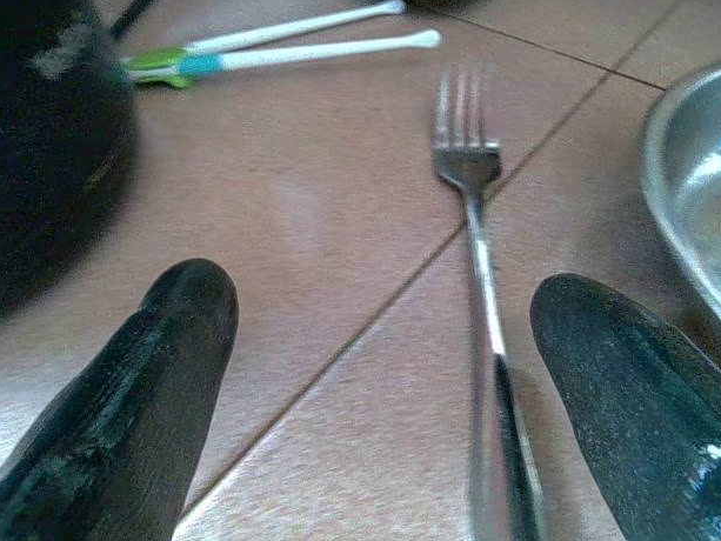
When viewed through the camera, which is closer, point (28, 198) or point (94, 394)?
point (94, 394)

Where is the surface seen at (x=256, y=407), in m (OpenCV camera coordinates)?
(-0.027, 0.035, 0.121)

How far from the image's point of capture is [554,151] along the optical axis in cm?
17.4

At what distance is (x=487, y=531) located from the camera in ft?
0.332

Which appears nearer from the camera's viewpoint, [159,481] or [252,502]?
[159,481]

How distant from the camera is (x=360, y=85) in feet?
0.666

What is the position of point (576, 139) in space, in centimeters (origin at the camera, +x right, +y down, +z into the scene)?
(8.2, -5.0, 17.7)

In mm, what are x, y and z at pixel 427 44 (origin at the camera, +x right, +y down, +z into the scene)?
(30, -102, 212)

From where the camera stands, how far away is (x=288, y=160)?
177mm

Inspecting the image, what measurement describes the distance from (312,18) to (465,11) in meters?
0.078

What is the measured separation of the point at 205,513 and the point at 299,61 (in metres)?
0.186

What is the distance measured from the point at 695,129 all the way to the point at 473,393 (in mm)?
105

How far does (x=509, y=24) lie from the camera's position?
0.231 metres

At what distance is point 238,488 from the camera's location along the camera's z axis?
0.110 meters

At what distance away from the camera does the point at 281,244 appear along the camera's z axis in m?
0.153

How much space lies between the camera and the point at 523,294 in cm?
13.6

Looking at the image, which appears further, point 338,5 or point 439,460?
point 338,5

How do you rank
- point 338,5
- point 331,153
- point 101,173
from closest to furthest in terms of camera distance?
point 101,173, point 331,153, point 338,5

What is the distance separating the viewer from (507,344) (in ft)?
0.417

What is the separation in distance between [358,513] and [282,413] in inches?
1.19

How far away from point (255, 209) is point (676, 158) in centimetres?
13.4

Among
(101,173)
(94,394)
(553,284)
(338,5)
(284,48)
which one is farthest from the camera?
(338,5)

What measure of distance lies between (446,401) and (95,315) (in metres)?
0.105
